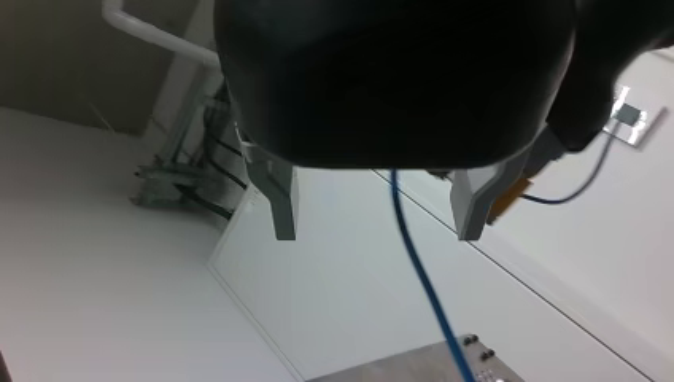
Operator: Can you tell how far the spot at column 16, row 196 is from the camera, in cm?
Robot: about 155.6 centimetres
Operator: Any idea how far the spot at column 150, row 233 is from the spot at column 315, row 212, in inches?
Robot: about 26.7 inches
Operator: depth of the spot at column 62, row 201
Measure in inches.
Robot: about 65.7 inches
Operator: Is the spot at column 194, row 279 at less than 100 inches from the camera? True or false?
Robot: true
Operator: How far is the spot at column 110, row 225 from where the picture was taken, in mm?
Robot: about 1700 millimetres
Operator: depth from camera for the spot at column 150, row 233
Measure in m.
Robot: about 1.786 metres
